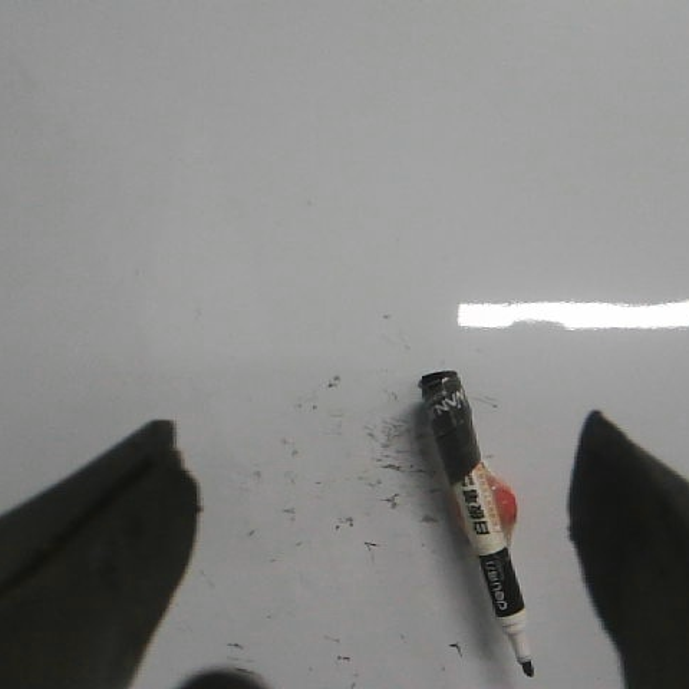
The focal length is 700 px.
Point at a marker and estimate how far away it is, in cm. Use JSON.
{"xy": [471, 481], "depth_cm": 32.0}
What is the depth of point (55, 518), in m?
0.083
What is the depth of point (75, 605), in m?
0.081
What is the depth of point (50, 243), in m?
0.356
